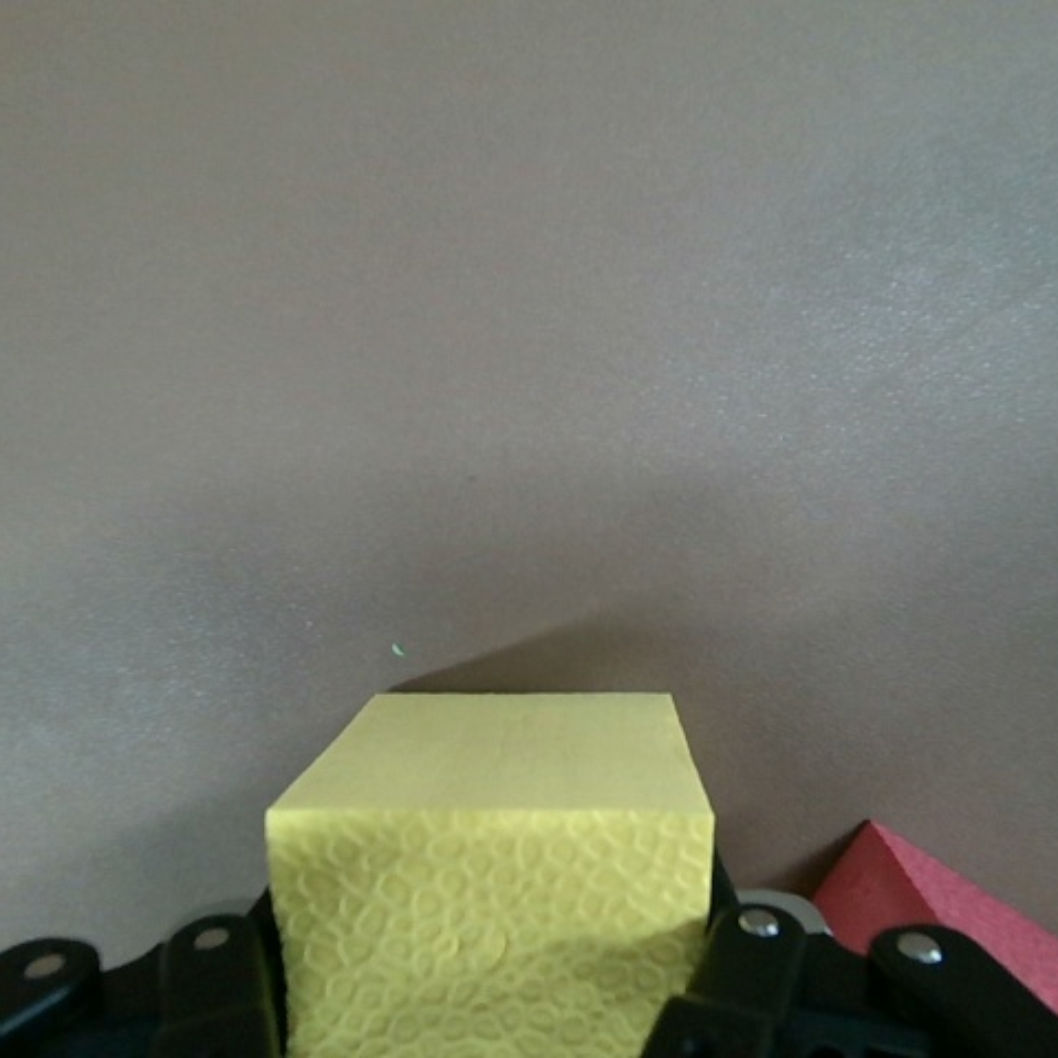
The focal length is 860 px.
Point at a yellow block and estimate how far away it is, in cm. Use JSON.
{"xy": [490, 860], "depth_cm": 11.4}
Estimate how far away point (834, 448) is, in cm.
16.6
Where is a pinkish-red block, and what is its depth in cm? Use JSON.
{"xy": [882, 882], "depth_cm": 15.5}
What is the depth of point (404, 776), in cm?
12.6
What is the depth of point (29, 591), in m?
0.179
